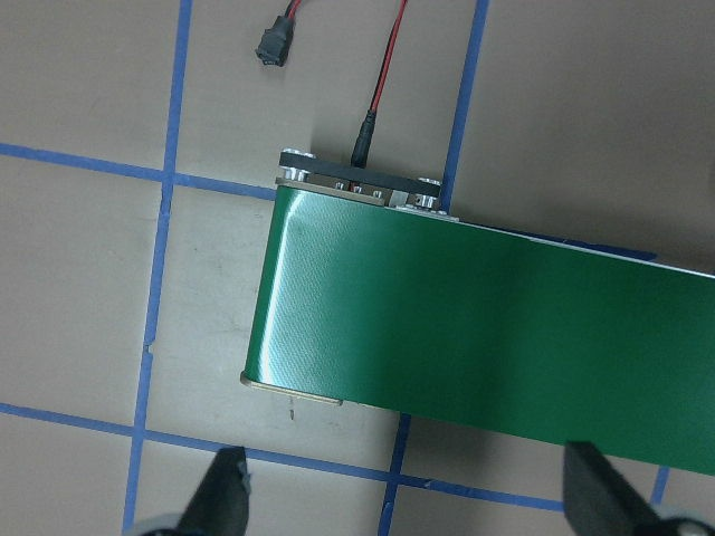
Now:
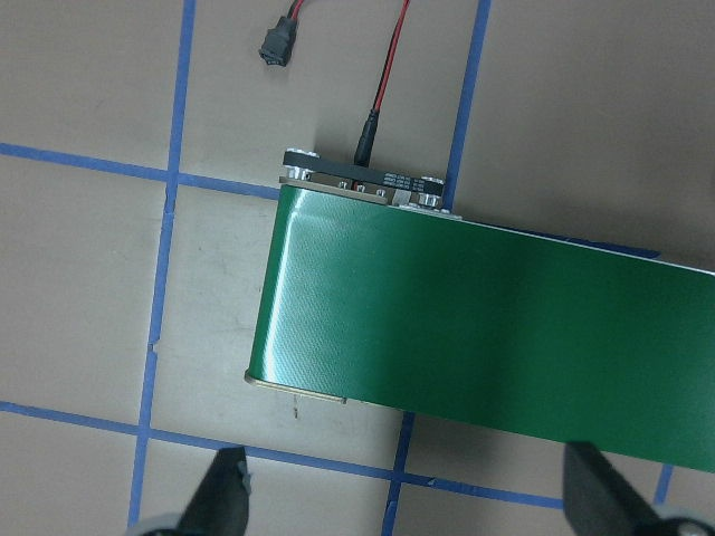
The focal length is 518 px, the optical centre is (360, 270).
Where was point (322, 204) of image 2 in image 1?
[318, 205]
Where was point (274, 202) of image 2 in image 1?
[270, 203]
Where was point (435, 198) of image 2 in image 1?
[432, 199]
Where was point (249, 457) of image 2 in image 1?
[247, 458]
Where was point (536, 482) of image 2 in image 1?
[533, 484]
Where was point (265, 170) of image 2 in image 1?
[261, 170]
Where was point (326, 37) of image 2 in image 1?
[323, 37]
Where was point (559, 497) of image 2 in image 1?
[557, 498]
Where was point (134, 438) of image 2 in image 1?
[129, 439]
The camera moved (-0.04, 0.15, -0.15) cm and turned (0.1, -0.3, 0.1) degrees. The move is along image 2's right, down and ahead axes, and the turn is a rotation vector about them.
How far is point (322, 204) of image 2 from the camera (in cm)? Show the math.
Match in image 1: (318, 205)
Lens distortion: small
Without the rotation = (318, 205) rotated by (-0.1, 0.3, -0.1) degrees = (321, 206)
Shift in y = 206 - 204 = 2 px, too small to triangulate
Depth ≈ 37.4 cm
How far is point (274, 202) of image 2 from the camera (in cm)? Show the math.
Match in image 1: (270, 203)
Lens distortion: small
Without the rotation = (270, 203) rotated by (-0.1, 0.3, -0.1) degrees = (273, 204)
Shift in y = 204 - 202 = 2 px, too small to triangulate
Depth ≈ 44.7 cm
